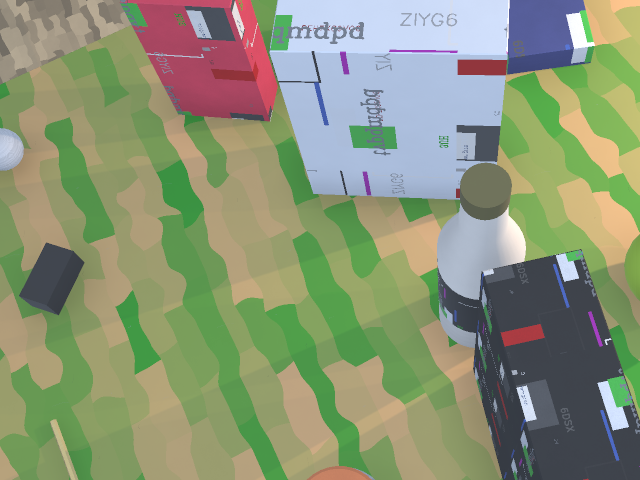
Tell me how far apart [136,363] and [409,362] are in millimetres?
231

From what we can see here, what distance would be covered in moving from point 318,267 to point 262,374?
10.4cm

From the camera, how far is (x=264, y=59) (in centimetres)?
79.4

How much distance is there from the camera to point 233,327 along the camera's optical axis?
29.84 inches

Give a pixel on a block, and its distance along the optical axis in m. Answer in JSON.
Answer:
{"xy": [52, 278], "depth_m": 0.770}

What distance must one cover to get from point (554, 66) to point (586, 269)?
13.95 inches

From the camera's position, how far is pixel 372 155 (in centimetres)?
72.1

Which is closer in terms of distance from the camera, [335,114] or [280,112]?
[335,114]

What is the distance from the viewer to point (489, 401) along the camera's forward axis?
645 mm

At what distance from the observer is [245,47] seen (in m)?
0.733

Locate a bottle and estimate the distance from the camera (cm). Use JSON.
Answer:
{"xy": [475, 247], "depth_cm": 57.0}

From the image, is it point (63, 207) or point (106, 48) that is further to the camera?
point (106, 48)

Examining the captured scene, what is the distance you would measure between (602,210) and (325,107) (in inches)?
10.41

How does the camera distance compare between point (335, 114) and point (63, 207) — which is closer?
point (335, 114)

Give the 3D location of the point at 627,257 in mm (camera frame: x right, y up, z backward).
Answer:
(240, -14, -696)

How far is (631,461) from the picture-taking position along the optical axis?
0.468 m

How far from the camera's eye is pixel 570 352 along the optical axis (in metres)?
0.496

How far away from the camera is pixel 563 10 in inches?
31.86

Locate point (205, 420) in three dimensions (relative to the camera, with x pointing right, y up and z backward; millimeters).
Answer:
(-94, -148, -729)
